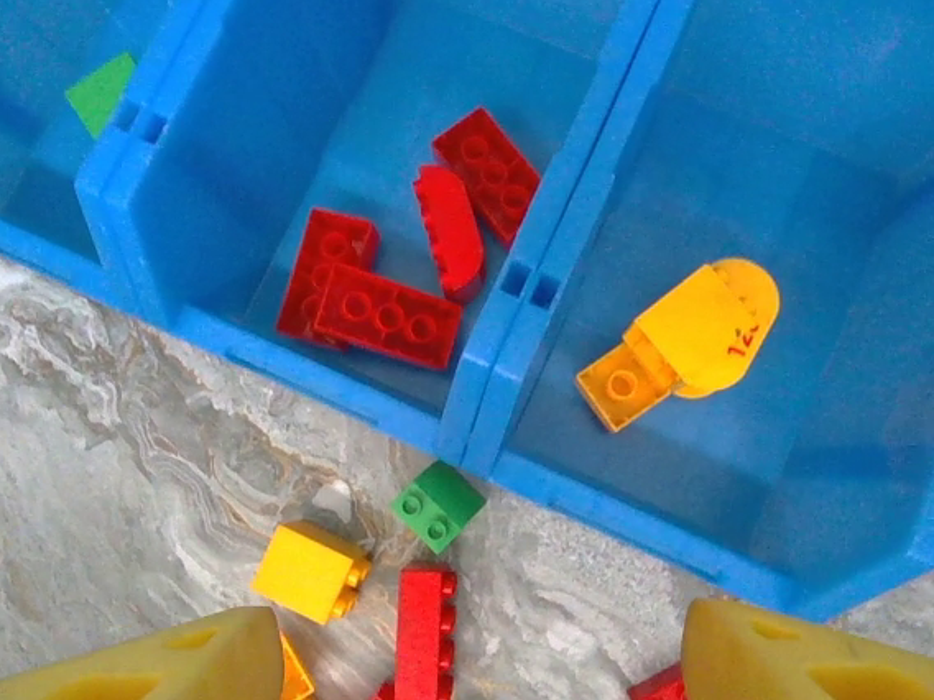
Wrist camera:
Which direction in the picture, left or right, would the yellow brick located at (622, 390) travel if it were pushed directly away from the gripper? right
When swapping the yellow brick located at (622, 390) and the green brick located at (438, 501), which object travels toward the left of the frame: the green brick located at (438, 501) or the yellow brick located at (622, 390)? the yellow brick
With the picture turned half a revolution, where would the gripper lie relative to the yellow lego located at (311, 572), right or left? left
